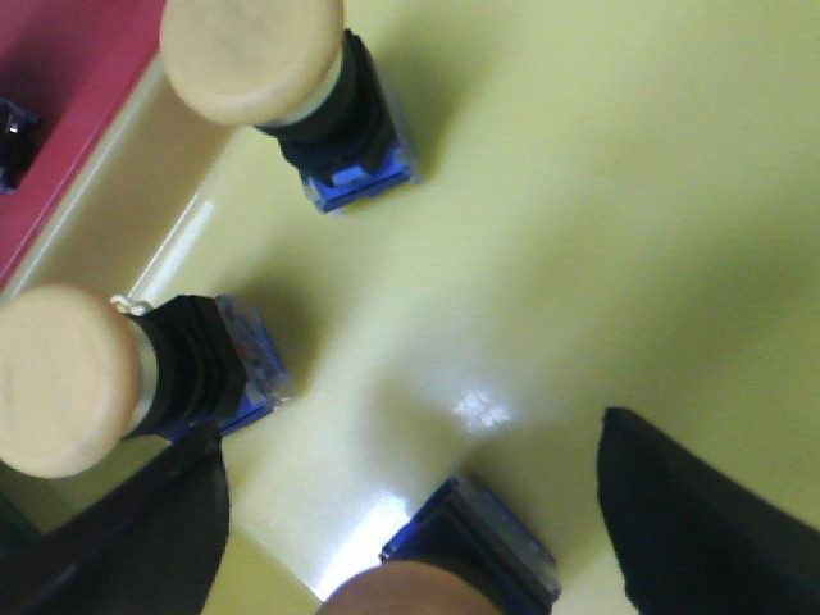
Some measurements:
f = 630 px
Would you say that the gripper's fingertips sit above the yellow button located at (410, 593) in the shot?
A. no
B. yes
B
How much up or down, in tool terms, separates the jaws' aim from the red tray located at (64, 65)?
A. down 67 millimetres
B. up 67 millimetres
B
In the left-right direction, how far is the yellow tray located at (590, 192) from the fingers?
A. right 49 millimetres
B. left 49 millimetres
A
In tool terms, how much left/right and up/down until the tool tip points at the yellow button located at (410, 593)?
Left 2 millimetres, then down 4 millimetres
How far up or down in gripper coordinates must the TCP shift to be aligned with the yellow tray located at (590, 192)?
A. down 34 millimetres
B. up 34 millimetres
B
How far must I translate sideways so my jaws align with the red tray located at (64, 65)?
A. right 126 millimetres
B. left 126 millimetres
B
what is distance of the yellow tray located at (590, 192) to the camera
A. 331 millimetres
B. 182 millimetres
B
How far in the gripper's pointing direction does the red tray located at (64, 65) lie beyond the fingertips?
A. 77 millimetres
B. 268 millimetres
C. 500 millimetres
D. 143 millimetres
D
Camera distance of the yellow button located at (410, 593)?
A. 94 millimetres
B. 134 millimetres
A
